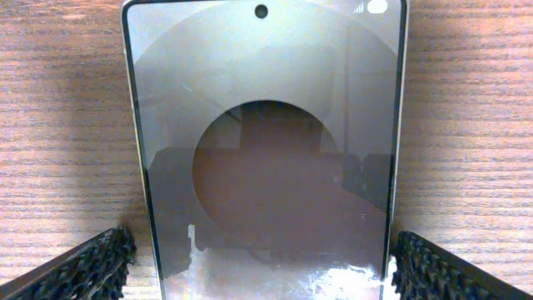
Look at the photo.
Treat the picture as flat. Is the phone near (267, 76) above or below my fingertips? Above.
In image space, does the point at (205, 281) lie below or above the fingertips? Below.
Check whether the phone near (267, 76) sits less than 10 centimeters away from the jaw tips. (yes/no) Yes.
